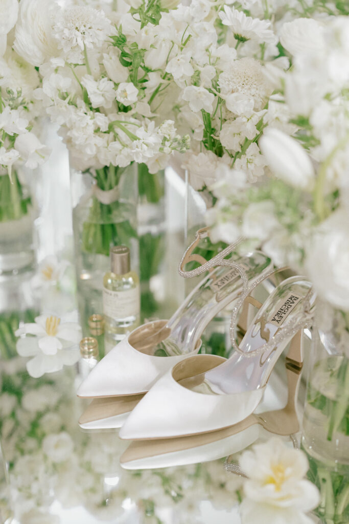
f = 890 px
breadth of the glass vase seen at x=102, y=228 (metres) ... 0.073
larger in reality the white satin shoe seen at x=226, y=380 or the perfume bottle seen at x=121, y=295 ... white satin shoe
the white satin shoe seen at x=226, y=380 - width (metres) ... 0.064
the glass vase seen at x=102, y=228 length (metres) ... 0.194
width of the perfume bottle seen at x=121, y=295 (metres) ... 0.039
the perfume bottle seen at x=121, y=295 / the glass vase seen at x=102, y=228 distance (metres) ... 0.106
